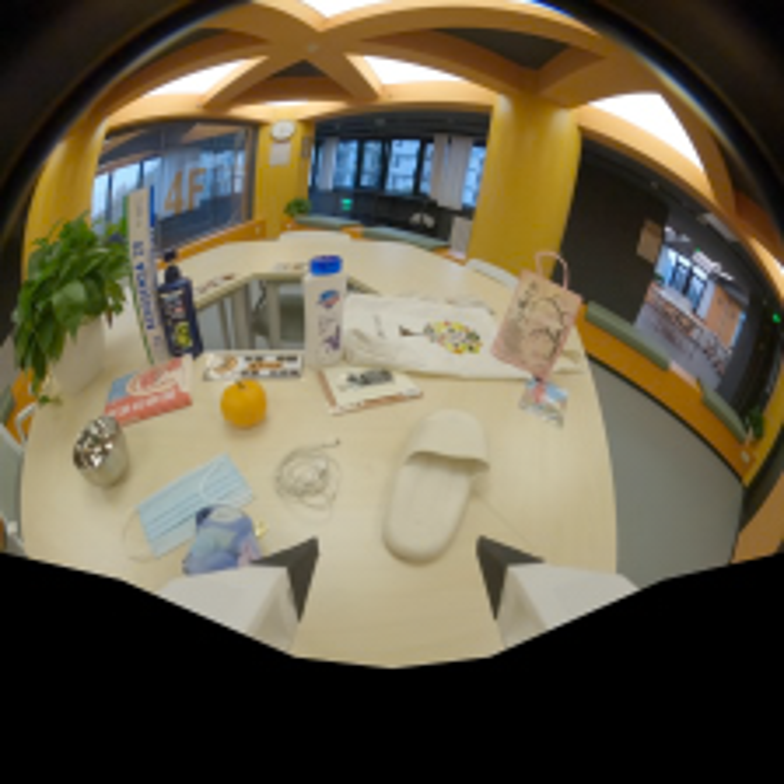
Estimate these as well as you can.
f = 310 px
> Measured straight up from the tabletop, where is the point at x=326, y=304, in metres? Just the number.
0.127
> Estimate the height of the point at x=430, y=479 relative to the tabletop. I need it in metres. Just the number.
0.020
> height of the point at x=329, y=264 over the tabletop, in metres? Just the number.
0.194
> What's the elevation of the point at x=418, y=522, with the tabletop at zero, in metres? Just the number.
0.018
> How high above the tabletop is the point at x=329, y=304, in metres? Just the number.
0.127
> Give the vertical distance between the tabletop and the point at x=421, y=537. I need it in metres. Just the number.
0.018
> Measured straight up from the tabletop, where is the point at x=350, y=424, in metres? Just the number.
0.000
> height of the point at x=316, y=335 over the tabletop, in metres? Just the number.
0.070
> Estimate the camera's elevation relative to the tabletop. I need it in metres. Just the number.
0.337
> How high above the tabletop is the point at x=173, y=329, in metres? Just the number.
0.078
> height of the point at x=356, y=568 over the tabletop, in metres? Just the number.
0.000
